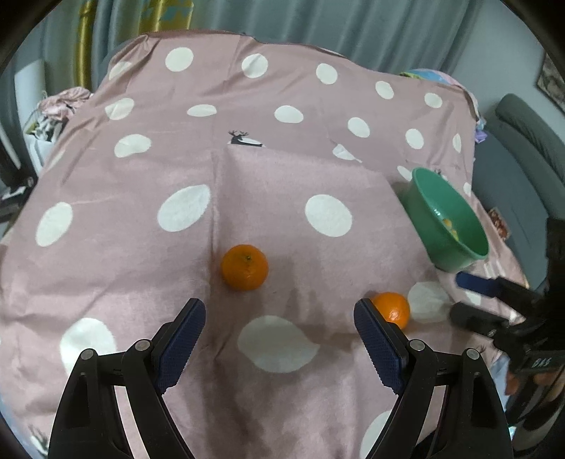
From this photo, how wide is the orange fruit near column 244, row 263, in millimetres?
~43 mm.
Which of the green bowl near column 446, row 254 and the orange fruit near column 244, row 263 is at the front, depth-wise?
The orange fruit.
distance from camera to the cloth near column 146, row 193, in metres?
~0.236 m.
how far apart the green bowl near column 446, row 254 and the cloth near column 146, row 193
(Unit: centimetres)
~43.0 cm.
